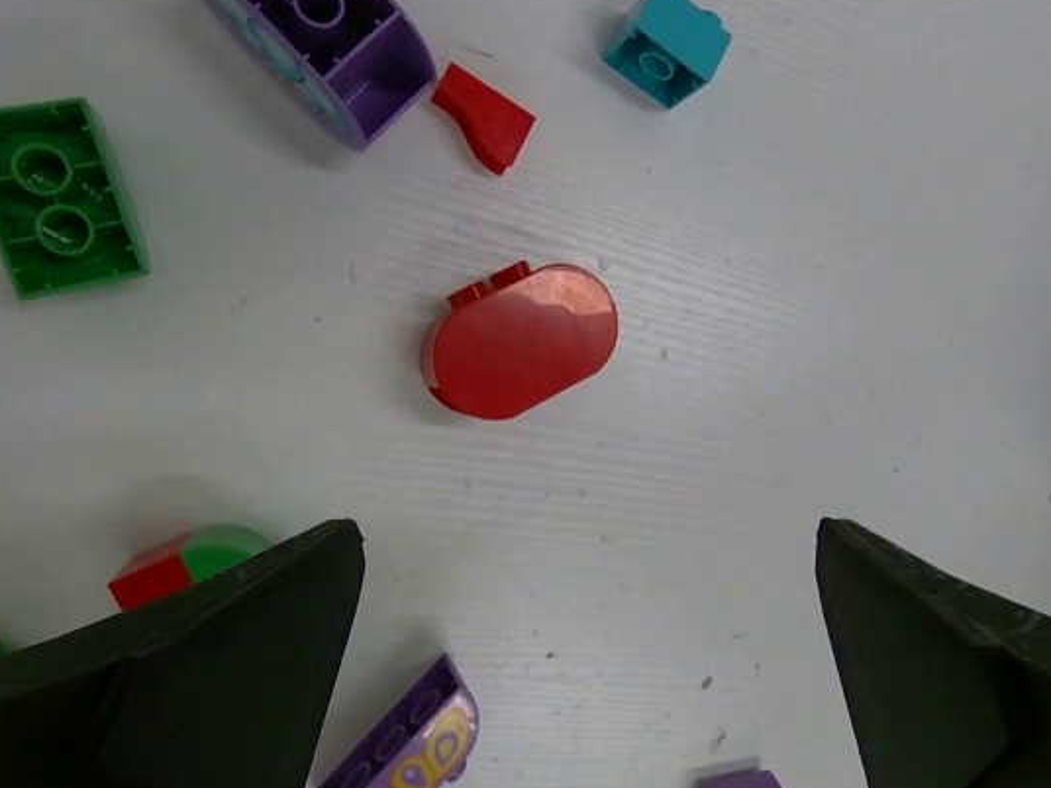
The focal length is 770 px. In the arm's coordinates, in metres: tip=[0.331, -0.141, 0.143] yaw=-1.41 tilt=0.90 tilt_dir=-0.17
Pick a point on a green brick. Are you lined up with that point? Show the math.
Green brick: at (55, 204)
Spot straight below the gripper: (456, 479)
Error right in the picture ~ -0.112 m
Error up in the picture ~ 0.080 m
Picture right, in the arm's axes = (cos(yaw), sin(yaw)) = (cos(-1.41), sin(-1.41)) = (0.160, -0.987)
Picture up, in the arm's axes = (-sin(yaw), cos(yaw)) = (0.987, 0.160)
Move = error right * picture right + error up * picture up = -0.112 * (0.160, -0.987) + 0.080 * (0.987, 0.160) = (0.061, 0.123) m
Target = tip + move = (0.331, -0.141) + (0.061, 0.123) = (0.392, -0.018) m
Length of the move = sqrt(0.061**2 + 0.123**2) = 0.137 m
Lined up (within 0.02 m)? 0.137 >= 0.02, so no
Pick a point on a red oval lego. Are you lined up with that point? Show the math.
Red oval lego: at (522, 338)
Spot straight below the gripper: (456, 479)
Error right in the picture ~ 0.015 m
Error up in the picture ~ 0.047 m
Picture right, in the arm's axes = (cos(yaw), sin(yaw)) = (cos(-1.41), sin(-1.41)) = (0.160, -0.987)
Picture up, in the arm's axes = (-sin(yaw), cos(yaw)) = (0.987, 0.160)
Move = error right * picture right + error up * picture up = 0.015 * (0.160, -0.987) + 0.047 * (0.987, 0.160) = (0.049, -0.007) m
Target = tip + move = (0.331, -0.141) + (0.049, -0.007) = (0.380, -0.148) m
Length of the move = sqrt(0.049**2 + (-0.007)**2) = 0.049 m
Lined up (within 0.02 m)? 0.049 >= 0.02, so no
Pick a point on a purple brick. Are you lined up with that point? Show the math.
Purple brick: at (414, 753)
Spot straight below the gripper: (456, 479)
Error right in the picture ~ -0.020 m
Error up in the picture ~ -0.085 m
Picture right, in the arm's axes = (cos(yaw), sin(yaw)) = (cos(-1.41), sin(-1.41)) = (0.160, -0.987)
Picture up, in the arm's axes = (-sin(yaw), cos(yaw)) = (0.987, 0.160)
Move = error right * picture right + error up * picture up = -0.020 * (0.160, -0.987) + (-0.085) * (0.987, 0.160) = (-0.087, 0.006) m
Target = tip + move = (0.331, -0.141) + (-0.087, 0.006) = (0.244, -0.135) m
Length of the move = sqrt((-0.087)**2 + 0.006**2) = 0.087 m
Lined up (within 0.02 m)? 0.087 >= 0.02, so no
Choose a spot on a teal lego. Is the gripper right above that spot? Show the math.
Teal lego: at (671, 44)
Spot straight below the gripper: (456, 479)
Error right in the picture ~ 0.066 m
Error up in the picture ~ 0.145 m
Picture right, in the arm's axes = (cos(yaw), sin(yaw)) = (cos(-1.41), sin(-1.41)) = (0.160, -0.987)
Picture up, in the arm's axes = (-sin(yaw), cos(yaw)) = (0.987, 0.160)
Move = error right * picture right + error up * picture up = 0.066 * (0.160, -0.987) + 0.145 * (0.987, 0.160) = (0.154, -0.042) m
Target = tip + move = (0.331, -0.141) + (0.154, -0.042) = (0.485, -0.183) m
Length of the move = sqrt(0.154**2 + (-0.042)**2) = 0.160 m
Lined up (within 0.02 m)? 0.160 >= 0.02, so no
